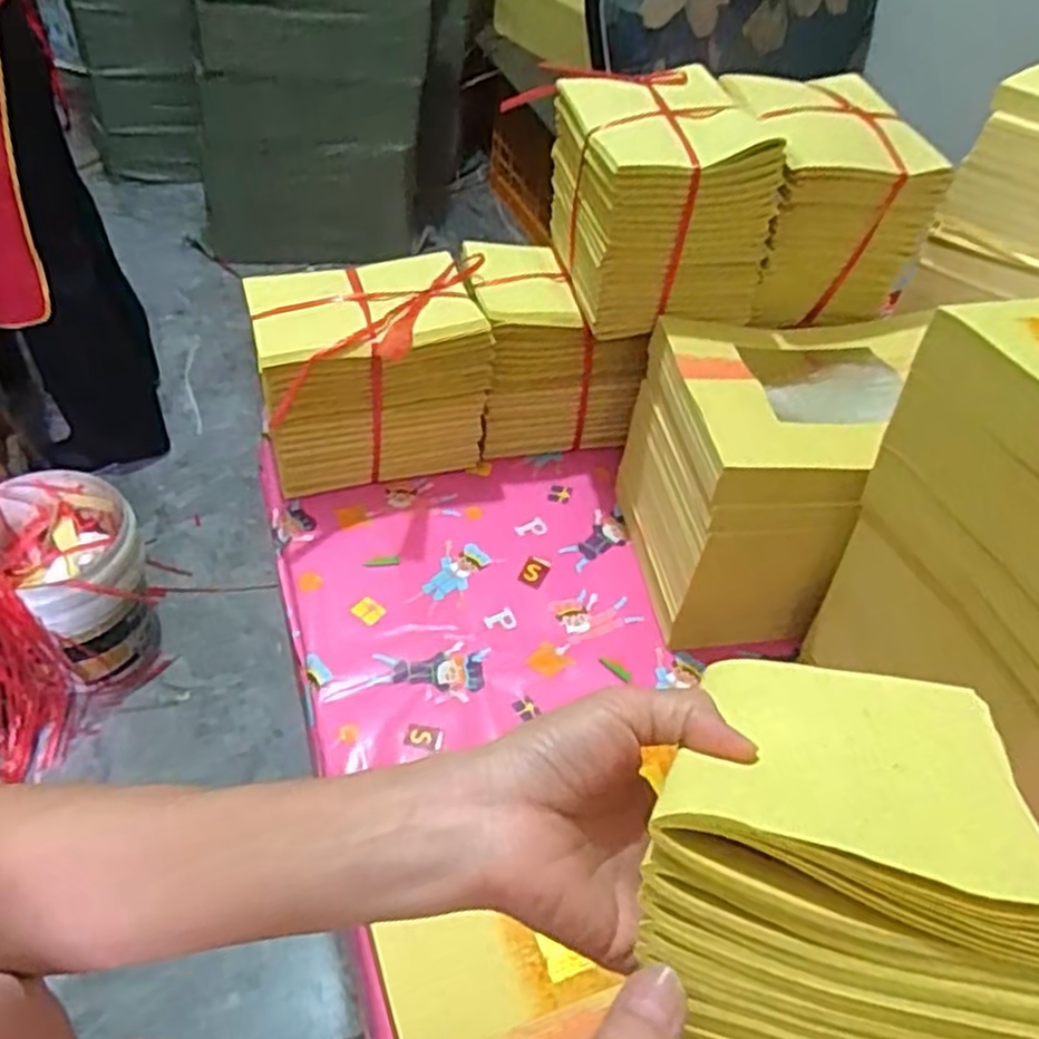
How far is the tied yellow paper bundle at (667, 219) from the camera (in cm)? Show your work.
Opposite edges: (652, 75), (650, 331)
True span ≈ 19.3 cm
Apparent span = √((652 − 650)² + (331 − 75)²) = 256 px
Focal length ≈ 840 px
Distance from the camera = focal length × true span / apparent span = 840 × 19.3 / 256 = 63.3 cm
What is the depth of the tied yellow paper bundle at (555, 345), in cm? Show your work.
Opposite edges: (540, 247), (540, 454)
True span ≈ 17.5 cm
Apparent span = 454 − 247 = 207 px
Distance from the camera = focal length × true span / apparent span = 840 × 17.5 / 207 = 71.0 cm
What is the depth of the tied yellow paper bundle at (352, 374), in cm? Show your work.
Opposite edges: (258, 376), (494, 338)
True span ≈ 18.8 cm
Apparent span = √((494 − 258)² + (376 − 338)²) = 239 px
Distance from the camera = focal length × true span / apparent span = 840 × 18.8 / 239 = 66.1 cm
